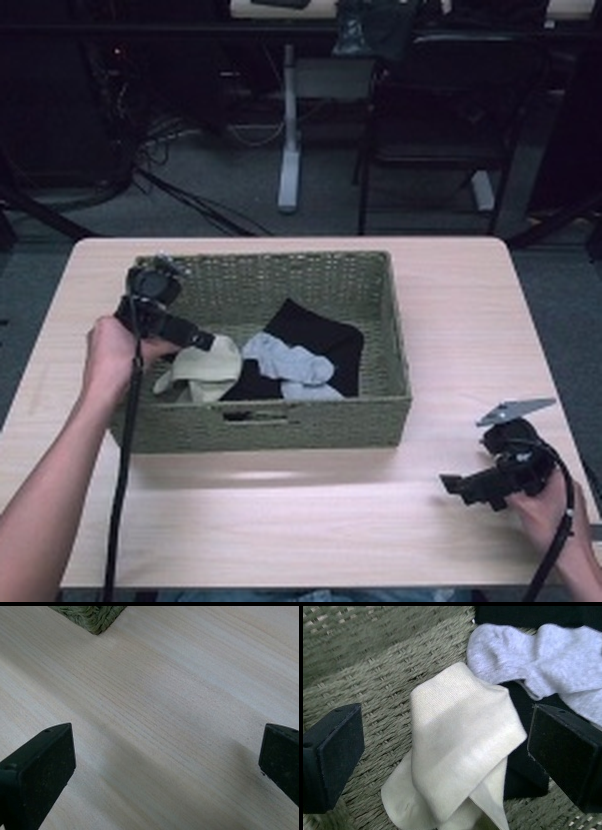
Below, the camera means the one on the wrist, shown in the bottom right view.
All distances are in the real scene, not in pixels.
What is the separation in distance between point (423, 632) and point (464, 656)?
47 millimetres

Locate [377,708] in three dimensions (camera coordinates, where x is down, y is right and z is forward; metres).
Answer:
(-0.009, -0.068, 0.192)

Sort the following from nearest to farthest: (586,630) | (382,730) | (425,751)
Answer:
(425,751) → (382,730) → (586,630)

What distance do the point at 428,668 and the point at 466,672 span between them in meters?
0.053

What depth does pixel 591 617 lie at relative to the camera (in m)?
0.232

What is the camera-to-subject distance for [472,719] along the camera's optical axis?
0.159m

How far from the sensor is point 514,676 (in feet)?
0.623

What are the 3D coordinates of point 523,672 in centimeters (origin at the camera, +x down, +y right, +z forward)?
(-3.9, 6.0, 19.2)

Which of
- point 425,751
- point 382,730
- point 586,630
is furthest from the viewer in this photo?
point 586,630

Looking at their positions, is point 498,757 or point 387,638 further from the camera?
point 387,638

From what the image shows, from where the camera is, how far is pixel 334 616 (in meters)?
0.178

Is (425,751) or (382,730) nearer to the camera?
(425,751)

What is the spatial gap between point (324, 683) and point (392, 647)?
0.231 feet

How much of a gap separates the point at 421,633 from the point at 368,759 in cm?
12.9

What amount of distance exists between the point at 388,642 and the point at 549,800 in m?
0.210

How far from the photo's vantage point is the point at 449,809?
0.139 meters

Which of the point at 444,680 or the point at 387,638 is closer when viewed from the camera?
the point at 444,680

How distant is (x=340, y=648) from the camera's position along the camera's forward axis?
19.2 centimetres

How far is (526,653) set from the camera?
0.209 m

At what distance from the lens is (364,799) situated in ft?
0.588

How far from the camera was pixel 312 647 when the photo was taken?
18.8 cm

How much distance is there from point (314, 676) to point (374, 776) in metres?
0.105

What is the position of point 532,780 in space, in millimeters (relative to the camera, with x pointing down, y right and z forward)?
(53, 67, 189)
